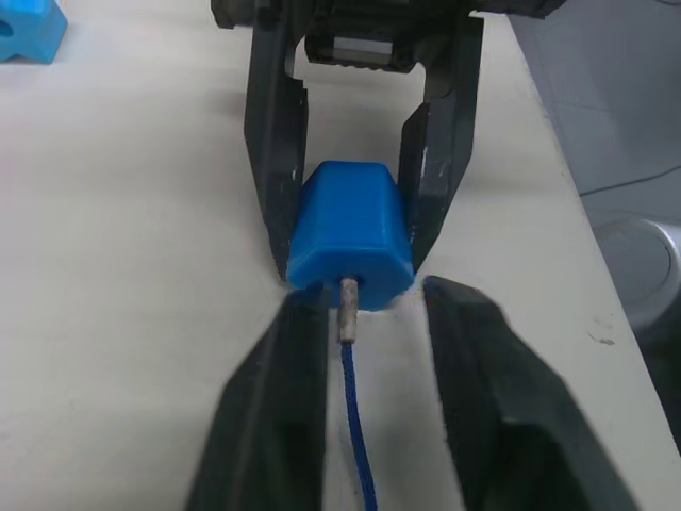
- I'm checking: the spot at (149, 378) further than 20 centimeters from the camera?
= no
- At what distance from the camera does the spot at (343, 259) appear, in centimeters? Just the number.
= 9.9
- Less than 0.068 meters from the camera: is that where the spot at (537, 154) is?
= no
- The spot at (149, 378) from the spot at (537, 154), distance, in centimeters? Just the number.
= 16.1
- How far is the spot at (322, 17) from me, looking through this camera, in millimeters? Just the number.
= 115
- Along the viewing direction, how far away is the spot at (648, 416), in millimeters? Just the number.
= 115
